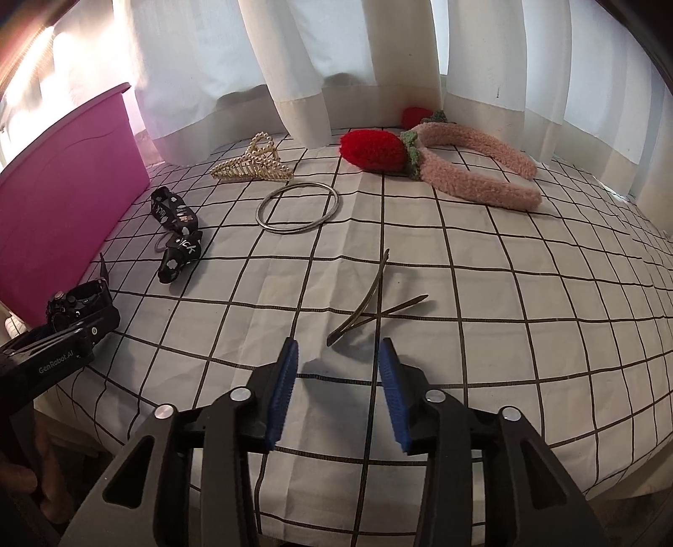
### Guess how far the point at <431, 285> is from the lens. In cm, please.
15.2 centimetres.

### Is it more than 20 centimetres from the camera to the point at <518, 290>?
No.

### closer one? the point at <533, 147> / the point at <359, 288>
The point at <359, 288>, by the look of it.

